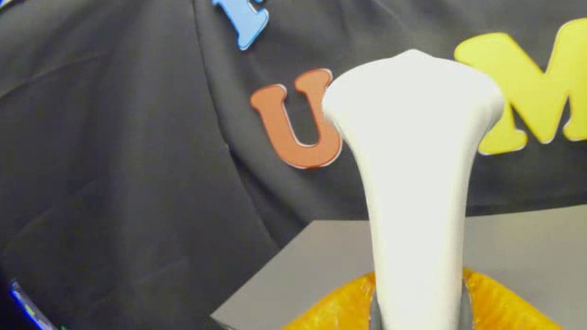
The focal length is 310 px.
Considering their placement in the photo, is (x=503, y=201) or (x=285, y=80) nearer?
(x=503, y=201)

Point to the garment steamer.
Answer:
(417, 180)

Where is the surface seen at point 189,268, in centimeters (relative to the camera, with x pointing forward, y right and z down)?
(87.1, -36.3, 35.7)

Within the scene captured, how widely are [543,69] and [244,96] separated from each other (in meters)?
0.795

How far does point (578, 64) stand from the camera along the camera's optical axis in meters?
0.381

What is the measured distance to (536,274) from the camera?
0.756ft

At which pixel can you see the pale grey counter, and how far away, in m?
(551, 257), 0.241 m

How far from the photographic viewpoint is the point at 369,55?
654 millimetres

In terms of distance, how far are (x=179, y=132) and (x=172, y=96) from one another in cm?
12.4

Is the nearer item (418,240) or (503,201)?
(418,240)

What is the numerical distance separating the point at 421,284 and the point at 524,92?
0.609m

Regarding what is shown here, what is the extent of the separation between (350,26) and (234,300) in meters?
0.679

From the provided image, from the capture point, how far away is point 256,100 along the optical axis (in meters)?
0.875

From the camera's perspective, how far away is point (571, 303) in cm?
16.6

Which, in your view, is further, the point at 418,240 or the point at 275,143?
the point at 275,143

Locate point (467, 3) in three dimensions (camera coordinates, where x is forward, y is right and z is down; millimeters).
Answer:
(479, 328, -399)

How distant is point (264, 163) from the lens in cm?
92.5

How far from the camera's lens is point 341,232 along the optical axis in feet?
1.628

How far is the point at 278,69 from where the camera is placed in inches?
31.34
